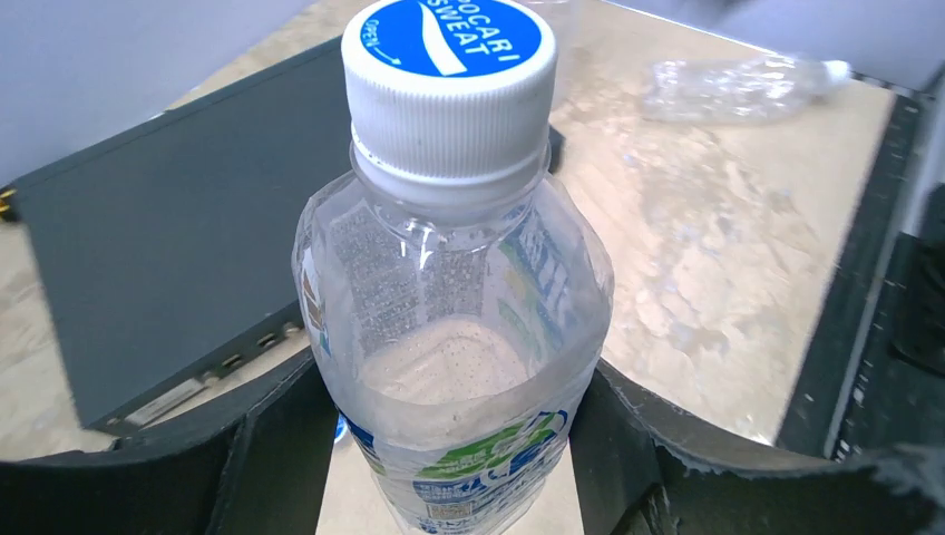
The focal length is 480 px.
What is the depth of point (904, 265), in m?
0.411
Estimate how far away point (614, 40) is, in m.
0.595
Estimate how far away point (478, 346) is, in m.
0.086
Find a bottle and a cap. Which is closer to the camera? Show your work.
Bottle: pixel (756, 89), depth ≈ 49.7 cm
Cap: pixel (447, 58), depth ≈ 5.9 cm
Compare the depths: 5.9 < 49.7
Answer: cap
